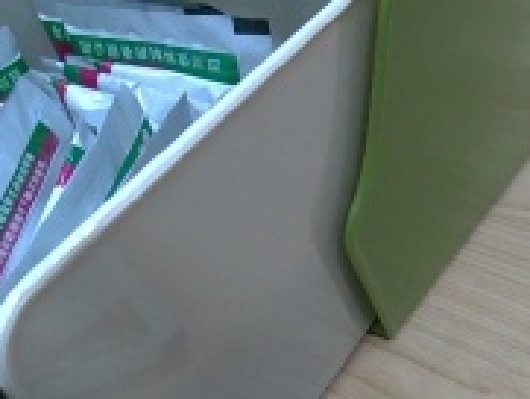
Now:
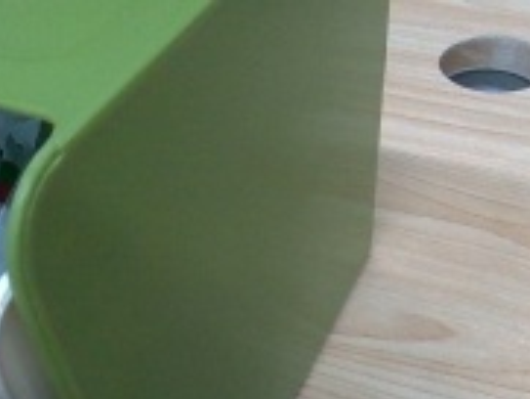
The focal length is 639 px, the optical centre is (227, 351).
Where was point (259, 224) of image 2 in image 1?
[489, 36]
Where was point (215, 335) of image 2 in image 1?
[444, 116]
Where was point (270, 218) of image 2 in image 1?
[496, 37]
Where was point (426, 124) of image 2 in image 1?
out of view
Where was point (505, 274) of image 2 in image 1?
out of view
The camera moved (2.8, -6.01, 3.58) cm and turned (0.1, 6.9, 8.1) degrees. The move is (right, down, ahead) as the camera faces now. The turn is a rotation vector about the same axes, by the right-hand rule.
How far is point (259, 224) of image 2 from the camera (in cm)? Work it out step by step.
Match in image 1: (489, 36)
Lens distortion: small
Corrected for the turn = (489, 36) rotated by (-0.1, -6.9, -8.1) degrees = (359, 22)
Disparity in y = 22 − 224 = -202 px
Pixels from centre = 22 − 351 = -329 px
Depth = (focal length × move down − pixels from centre × move ahead) ÷ disparity = (639 × (-6.01) − (-329) × 3.58) ÷ (-202) = (-3840.39 − (-1177.82)) ÷ (-202) = -2662.57 ÷ (-202) = 13.2 cm
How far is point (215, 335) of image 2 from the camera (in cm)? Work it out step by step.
Match in image 1: (444, 116)
Lens distortion: small
Corrected for the turn = (444, 116) rotated by (-0.1, -6.9, -8.1) degrees = (328, 102)
Disparity in y = 102 − 335 = -233 px
Pixels from centre = 102 − 351 = -249 px
Depth = (focal length × move down − pixels from centre × move ahead) ÷ disparity = (639 × (-6.01) − (-249) × 3.58) ÷ (-233) = (-3840.39 − (-891.42)) ÷ (-233) = -2948.97 ÷ (-233) = 12.7 cm
